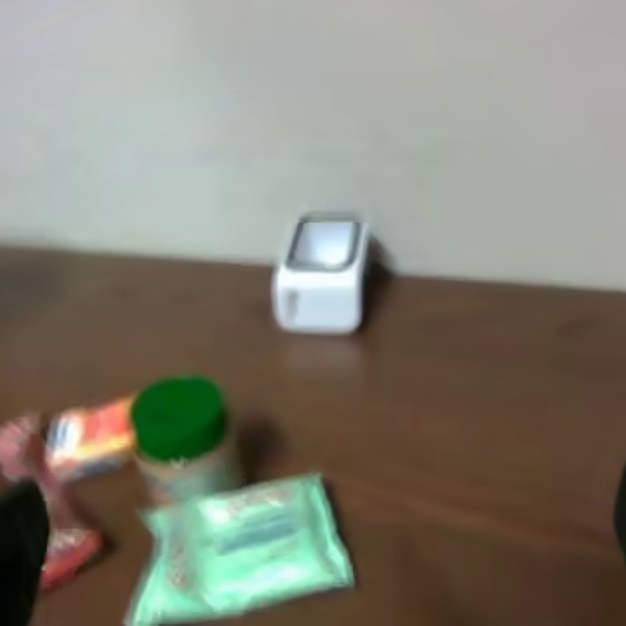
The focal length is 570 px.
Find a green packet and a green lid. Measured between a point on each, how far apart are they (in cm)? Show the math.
Green packet: at (249, 548), depth ≈ 33.4 cm
Green lid: at (179, 425), depth ≈ 34.7 cm
Gap in the image plane ≈ 8.4 cm
Depth gap = 34.7 - 33.4 = 1.3 cm
Total distance = sqrt(gap in the image plane^2 + depth gap^2) = sqrt(8.4^2 + 1.3^2) = 8.5 cm
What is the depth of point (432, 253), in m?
0.636
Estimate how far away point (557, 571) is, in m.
0.328
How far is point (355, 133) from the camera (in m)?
0.595
